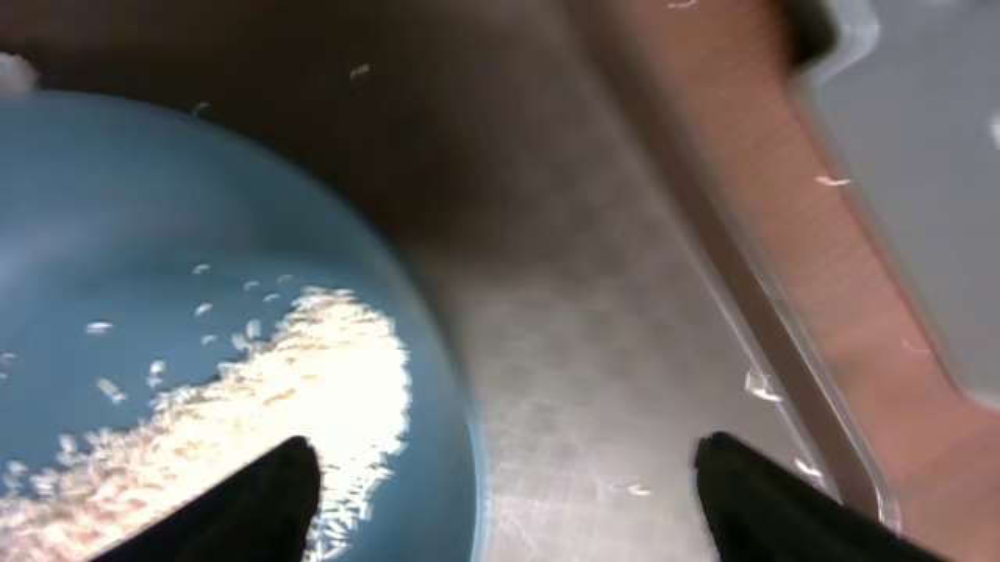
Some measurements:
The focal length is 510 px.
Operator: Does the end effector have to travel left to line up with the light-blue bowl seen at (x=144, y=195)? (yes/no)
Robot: yes
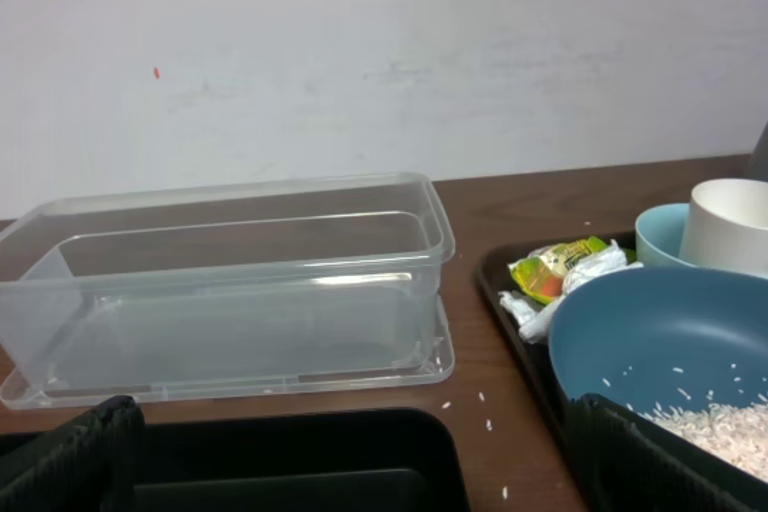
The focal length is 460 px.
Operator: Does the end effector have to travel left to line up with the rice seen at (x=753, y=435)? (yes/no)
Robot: no
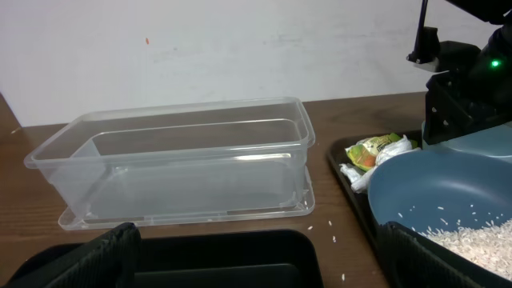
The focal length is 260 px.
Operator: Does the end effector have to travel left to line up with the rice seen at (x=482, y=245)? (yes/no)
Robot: no
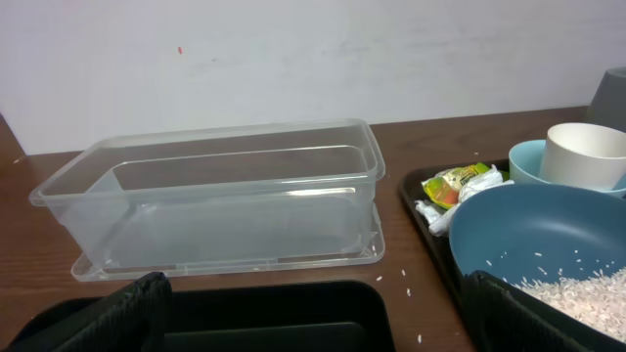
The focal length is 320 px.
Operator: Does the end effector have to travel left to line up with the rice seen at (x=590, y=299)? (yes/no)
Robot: no
